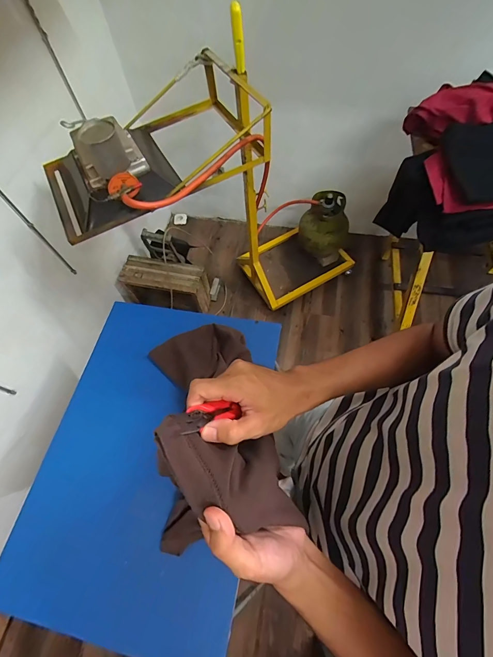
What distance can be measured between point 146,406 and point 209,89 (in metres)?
1.02

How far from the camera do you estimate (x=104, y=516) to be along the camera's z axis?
71.2cm

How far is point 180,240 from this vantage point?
1.60 metres

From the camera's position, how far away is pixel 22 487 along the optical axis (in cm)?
117.2

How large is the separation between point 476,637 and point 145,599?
0.66 m

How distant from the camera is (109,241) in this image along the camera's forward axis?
1.56m

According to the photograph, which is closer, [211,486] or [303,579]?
[211,486]

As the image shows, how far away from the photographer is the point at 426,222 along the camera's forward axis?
0.85m

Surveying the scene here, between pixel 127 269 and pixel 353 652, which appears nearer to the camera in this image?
pixel 353 652

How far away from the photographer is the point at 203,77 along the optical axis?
3.212 feet

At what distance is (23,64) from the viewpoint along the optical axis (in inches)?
39.88

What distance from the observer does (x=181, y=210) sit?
2.04m

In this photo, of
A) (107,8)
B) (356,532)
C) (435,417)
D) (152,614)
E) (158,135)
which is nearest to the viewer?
(435,417)

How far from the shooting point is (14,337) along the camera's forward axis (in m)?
1.06

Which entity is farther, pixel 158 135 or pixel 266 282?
pixel 266 282

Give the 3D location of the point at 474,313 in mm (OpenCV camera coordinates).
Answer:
(236, -15, 320)

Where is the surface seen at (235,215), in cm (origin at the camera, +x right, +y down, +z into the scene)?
(-6.9, -73.7, 202.4)

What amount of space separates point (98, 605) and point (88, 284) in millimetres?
1299

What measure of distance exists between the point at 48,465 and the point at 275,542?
69.3cm

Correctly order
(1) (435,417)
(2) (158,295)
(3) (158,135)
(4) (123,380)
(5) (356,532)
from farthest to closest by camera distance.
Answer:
(2) (158,295) > (3) (158,135) > (4) (123,380) > (5) (356,532) > (1) (435,417)

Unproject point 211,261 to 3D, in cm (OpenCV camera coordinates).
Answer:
(-20.7, -39.2, 181.4)

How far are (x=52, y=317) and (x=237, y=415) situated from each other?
3.914 ft

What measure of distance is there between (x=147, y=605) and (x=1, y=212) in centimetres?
110.6
